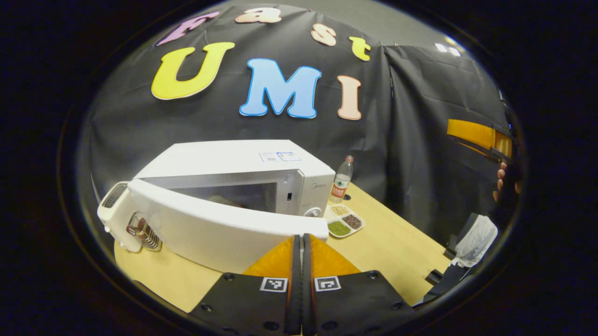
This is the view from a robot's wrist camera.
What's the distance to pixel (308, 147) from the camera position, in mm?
Estimated at 722 millimetres.
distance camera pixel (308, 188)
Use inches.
It's about 11.5 inches away.
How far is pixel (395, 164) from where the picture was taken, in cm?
Maybe 85.5 centimetres.
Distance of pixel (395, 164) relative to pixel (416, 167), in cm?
approx 15.5 centimetres
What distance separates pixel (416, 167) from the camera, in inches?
The depth is 29.5 inches.
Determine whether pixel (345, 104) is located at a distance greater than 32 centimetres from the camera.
yes
